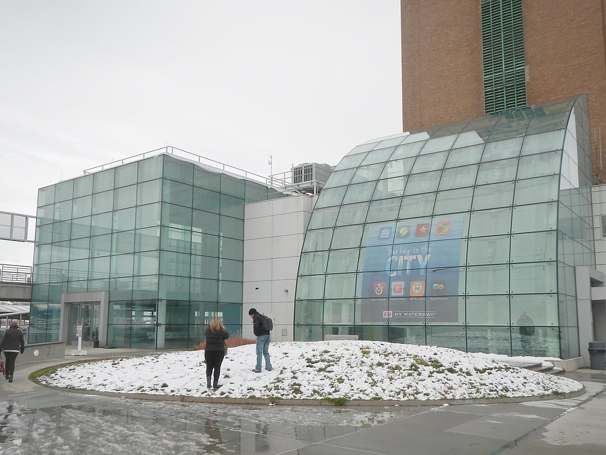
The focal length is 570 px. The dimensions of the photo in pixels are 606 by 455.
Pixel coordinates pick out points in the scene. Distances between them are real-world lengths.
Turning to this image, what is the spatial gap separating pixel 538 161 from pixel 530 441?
19.0 metres

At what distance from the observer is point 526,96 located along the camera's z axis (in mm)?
36139

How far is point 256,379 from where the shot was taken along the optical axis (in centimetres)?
1367

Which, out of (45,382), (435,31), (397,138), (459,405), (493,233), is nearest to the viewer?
(459,405)

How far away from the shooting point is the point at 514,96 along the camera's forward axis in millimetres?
36763

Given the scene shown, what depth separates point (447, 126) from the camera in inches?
1279

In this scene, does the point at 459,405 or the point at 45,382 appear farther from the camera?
the point at 45,382

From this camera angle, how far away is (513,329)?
881 inches

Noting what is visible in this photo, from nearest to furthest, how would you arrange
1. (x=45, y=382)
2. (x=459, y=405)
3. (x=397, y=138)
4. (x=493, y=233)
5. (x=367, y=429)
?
1. (x=367, y=429)
2. (x=459, y=405)
3. (x=45, y=382)
4. (x=493, y=233)
5. (x=397, y=138)

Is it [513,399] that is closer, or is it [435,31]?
[513,399]

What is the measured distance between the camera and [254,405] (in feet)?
39.4

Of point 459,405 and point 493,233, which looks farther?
point 493,233

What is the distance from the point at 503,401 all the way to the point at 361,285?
1451 centimetres

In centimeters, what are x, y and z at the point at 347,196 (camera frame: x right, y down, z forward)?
(235, -166, 3058)

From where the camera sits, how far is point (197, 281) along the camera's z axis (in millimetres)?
32494

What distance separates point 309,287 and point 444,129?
11.9 metres

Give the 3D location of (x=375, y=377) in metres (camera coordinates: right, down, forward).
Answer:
(1.69, 3.50, 13.40)

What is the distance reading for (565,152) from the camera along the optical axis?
82.6 ft

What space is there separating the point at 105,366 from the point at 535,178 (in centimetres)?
1860

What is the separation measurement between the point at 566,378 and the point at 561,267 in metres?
7.17

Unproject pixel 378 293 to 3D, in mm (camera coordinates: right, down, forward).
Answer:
(3428, 2985, 26144)

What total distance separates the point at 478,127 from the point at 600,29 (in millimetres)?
11233

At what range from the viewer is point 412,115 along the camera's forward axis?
134 feet
